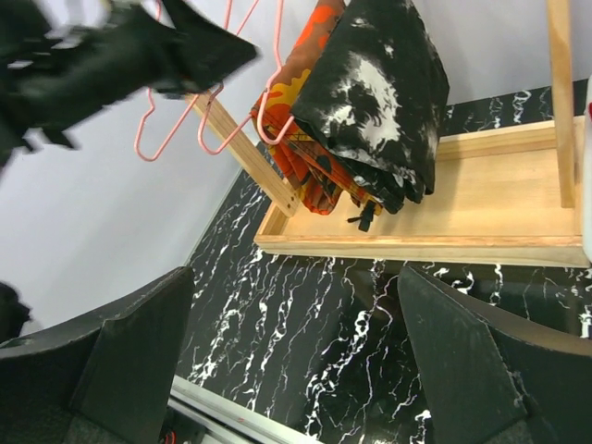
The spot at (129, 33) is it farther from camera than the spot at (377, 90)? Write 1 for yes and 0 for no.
0

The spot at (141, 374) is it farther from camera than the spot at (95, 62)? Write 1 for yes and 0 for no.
0

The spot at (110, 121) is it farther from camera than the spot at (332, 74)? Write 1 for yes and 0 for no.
1

